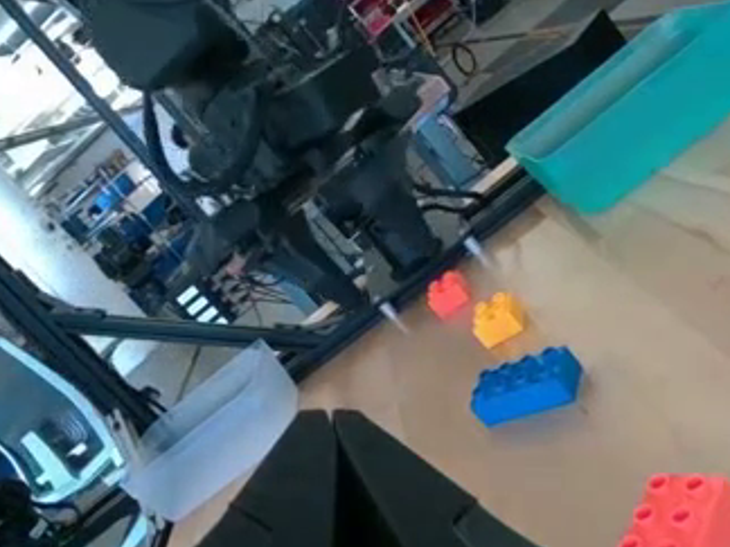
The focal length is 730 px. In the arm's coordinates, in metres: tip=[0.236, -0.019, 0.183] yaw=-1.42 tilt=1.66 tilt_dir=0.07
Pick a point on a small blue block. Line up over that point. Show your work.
Small blue block: pixel (530, 386)
Going straight down, the gripper lands: below the picture
Gap right in the picture ≈ 0.045 m
Gap up in the picture ≈ 0.313 m
Picture right, in the arm's axes = (cos(yaw), sin(yaw)) = (cos(-1.42), sin(-1.42)) = (0.150, -0.989)
Picture up, in the arm's axes = (-sin(yaw), cos(yaw)) = (0.989, 0.150)
Move = gap right × picture right + gap up × picture up = 0.045 × (0.150, -0.989) + 0.313 × (0.989, 0.150) = (0.316, 0.002) m
New position = tip + move = (0.236, -0.019) + (0.316, 0.002) = (0.552, -0.017) m
Length of the move = √(0.316² + 0.002²) = 0.316 m
Lined up before moving (within 0.02 m)? 0.316 ≥ 0.02, so no
